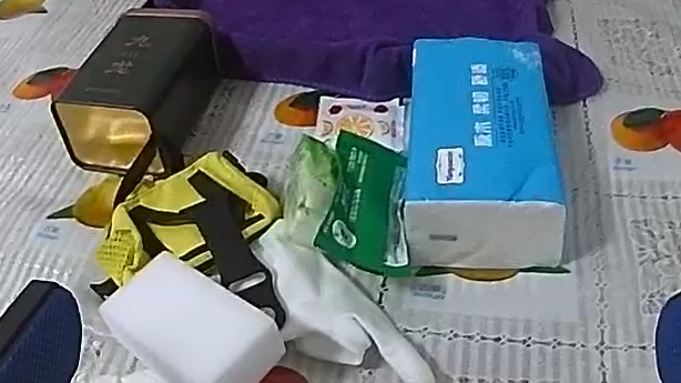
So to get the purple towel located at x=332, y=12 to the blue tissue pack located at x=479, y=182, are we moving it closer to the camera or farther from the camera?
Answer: closer
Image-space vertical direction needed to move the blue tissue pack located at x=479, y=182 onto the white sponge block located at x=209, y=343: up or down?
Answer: down
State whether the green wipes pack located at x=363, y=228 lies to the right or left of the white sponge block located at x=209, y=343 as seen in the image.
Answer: right
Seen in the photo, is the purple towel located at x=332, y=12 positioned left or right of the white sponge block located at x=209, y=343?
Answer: right
